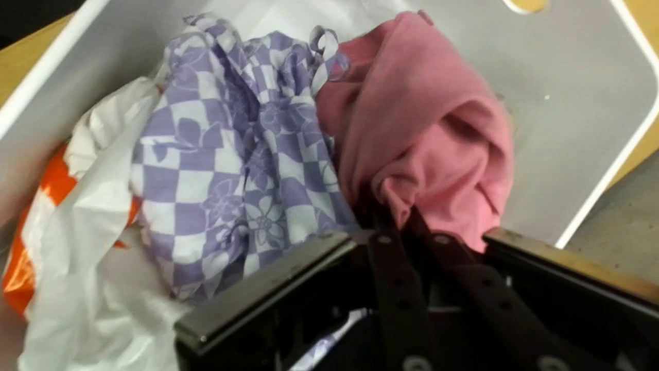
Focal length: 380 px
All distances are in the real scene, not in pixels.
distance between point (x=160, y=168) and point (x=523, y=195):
0.26 meters
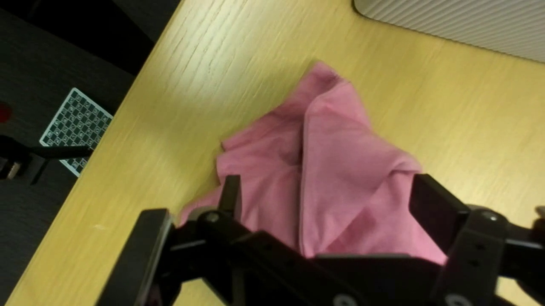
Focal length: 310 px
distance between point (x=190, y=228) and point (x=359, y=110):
0.16 meters
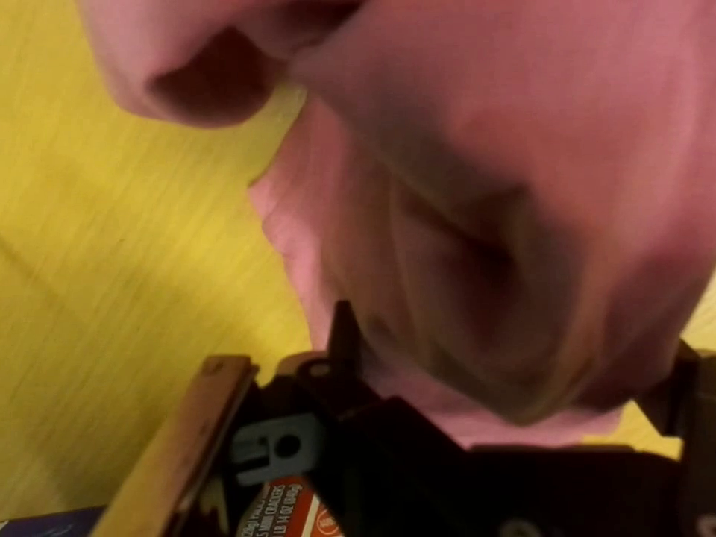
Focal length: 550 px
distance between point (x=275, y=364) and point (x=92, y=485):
0.14 meters
